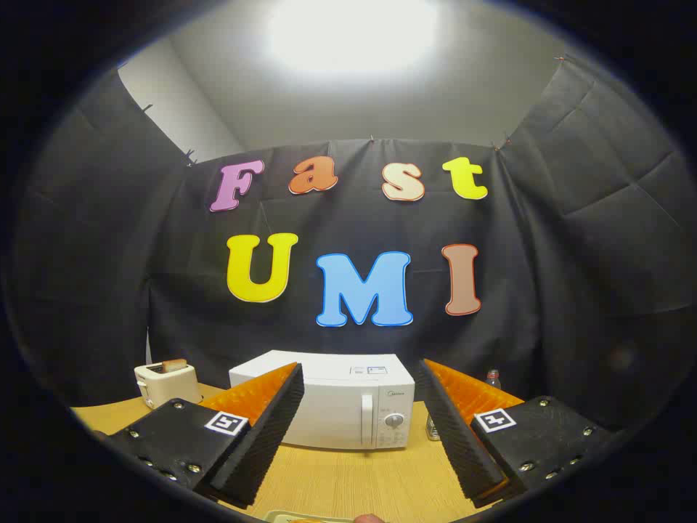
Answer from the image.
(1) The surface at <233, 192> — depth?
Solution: Approximately 1.016 meters.
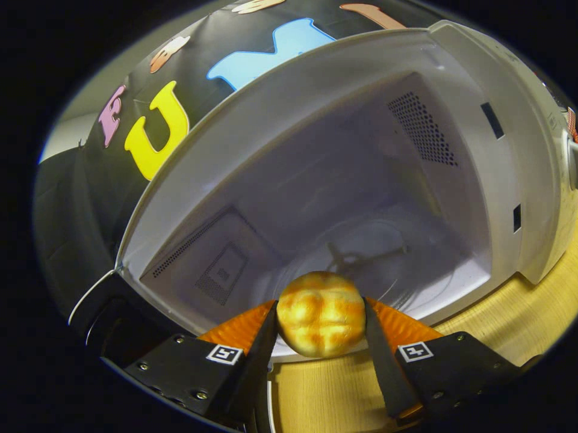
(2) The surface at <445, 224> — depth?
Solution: Approximately 0.143 meters.
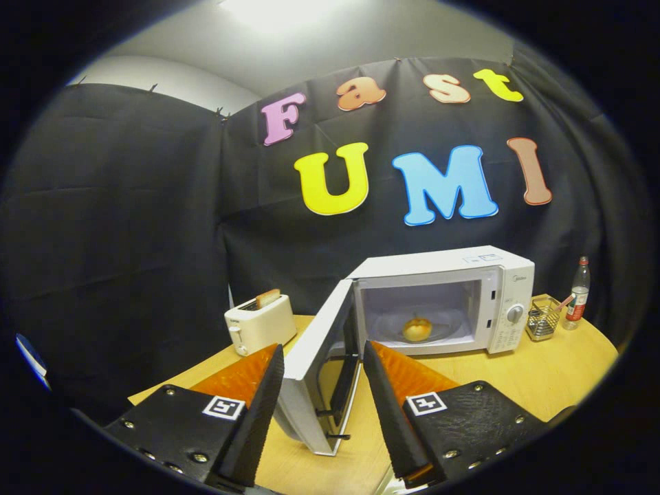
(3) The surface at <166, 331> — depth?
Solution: Approximately 0.654 meters.
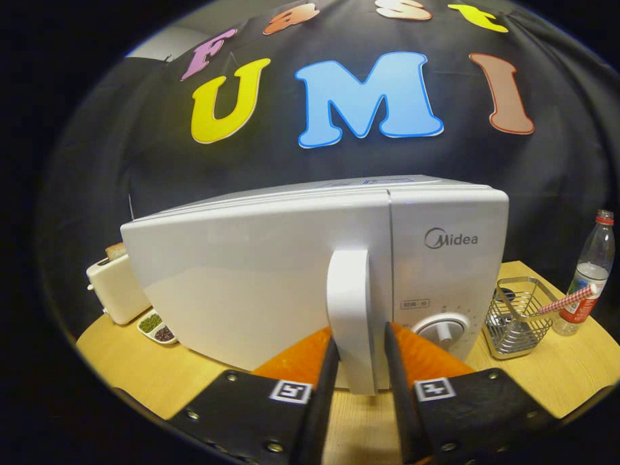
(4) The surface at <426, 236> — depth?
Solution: Approximately 0.107 meters.
